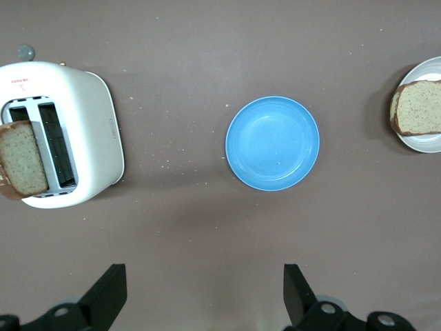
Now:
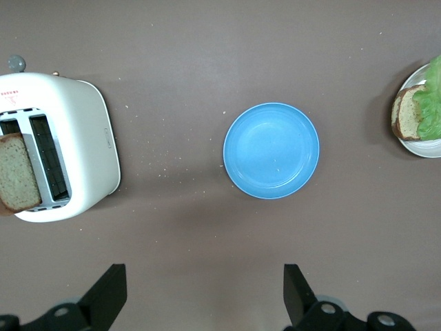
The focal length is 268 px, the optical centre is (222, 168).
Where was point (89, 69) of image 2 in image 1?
[94, 60]
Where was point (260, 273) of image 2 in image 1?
[260, 264]
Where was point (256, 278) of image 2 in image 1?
[256, 269]
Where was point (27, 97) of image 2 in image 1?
[36, 85]
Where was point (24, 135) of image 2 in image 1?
[33, 122]
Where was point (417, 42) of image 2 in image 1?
[417, 39]
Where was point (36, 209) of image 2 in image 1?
[43, 196]
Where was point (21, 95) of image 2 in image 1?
[30, 83]
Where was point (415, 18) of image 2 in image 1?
[415, 15]
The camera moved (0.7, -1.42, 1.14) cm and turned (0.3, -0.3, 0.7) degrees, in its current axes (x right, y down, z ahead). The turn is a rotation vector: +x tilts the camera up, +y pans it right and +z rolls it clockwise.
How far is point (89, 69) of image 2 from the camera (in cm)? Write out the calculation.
Match in image 1: (94, 60)
Lens distortion: small
Corrected for the turn = (94, 60) rotated by (-0.3, 0.3, -0.7) degrees = (95, 63)
Shift in x = 95 − 89 = 6 px, too small to triangulate
Depth ≈ 51.8 cm
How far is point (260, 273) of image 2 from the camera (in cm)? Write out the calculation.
Match in image 1: (260, 264)
Lens distortion: small
Corrected for the turn = (260, 264) rotated by (-0.3, 0.3, -0.7) degrees = (263, 265)
Shift in y = 265 − 273 = -8 px, too small to triangulate
Depth ≈ 62.5 cm
